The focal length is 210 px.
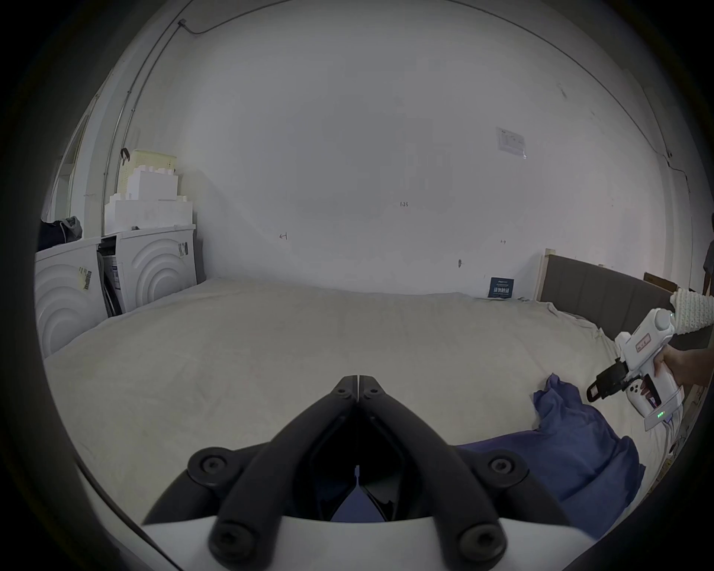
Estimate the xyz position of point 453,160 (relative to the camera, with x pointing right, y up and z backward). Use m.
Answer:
(0.512, 0.676, -0.924)

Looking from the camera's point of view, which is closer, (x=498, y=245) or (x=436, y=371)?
(x=436, y=371)

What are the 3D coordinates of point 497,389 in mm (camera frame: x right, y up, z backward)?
(307, -229, -363)

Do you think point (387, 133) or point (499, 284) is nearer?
point (387, 133)

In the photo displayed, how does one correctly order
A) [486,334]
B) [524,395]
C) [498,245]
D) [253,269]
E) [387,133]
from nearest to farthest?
1. [524,395]
2. [486,334]
3. [387,133]
4. [498,245]
5. [253,269]

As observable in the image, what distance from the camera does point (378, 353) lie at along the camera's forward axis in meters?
0.510

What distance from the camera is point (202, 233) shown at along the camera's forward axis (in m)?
1.128

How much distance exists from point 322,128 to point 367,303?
0.961m

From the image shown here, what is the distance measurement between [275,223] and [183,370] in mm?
924

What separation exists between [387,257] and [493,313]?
1.948ft

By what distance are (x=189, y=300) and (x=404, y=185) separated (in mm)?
1148

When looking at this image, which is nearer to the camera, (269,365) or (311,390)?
(311,390)

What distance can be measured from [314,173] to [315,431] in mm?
1165

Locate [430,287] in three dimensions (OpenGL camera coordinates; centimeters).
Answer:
(39.7, -1.0, -111.0)

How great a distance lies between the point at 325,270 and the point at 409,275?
0.451 m

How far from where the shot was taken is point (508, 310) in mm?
820

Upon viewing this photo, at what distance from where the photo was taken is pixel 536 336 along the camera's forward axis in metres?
0.566

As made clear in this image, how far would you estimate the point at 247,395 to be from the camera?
12.92 inches

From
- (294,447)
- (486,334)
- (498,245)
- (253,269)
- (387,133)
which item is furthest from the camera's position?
(253,269)

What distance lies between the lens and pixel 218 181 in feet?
3.401

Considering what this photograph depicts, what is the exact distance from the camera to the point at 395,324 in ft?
2.247

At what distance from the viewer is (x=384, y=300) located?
93.4cm

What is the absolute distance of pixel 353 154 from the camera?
3.161 feet
